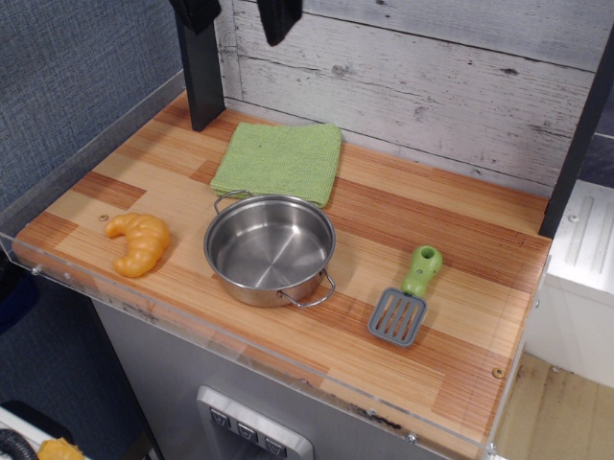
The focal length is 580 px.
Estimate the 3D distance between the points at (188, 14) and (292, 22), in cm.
6.2
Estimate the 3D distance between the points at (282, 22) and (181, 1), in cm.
6.6
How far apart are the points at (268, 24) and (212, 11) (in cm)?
6.1
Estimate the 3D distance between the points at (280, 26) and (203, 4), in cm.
6.5
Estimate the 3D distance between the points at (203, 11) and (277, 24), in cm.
6.4
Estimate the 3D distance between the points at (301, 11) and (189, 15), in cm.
6.8
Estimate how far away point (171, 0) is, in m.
0.336
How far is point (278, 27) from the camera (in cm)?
31.1
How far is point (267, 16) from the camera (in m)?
0.307
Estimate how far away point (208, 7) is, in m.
0.351
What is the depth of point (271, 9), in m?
0.301
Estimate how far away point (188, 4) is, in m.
0.337
